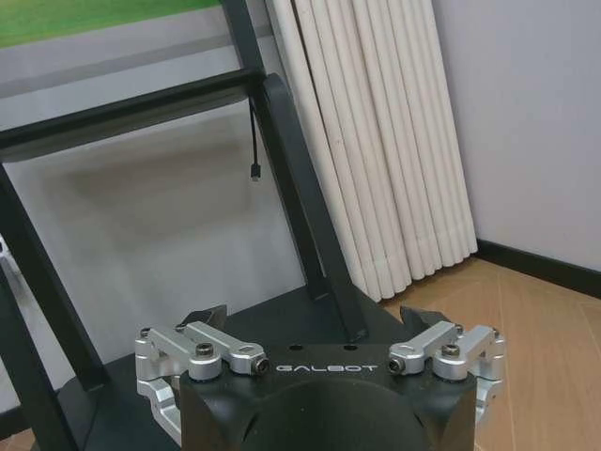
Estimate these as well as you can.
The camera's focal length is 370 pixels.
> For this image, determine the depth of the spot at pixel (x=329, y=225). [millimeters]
approx. 658 mm
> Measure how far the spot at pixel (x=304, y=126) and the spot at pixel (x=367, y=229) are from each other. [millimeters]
approx. 277 mm
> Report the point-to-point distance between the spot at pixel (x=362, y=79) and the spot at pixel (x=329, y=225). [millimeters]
approx. 364 mm
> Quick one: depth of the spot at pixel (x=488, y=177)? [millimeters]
approx. 892 mm
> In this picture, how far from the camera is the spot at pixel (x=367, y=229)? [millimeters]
approx. 861 mm
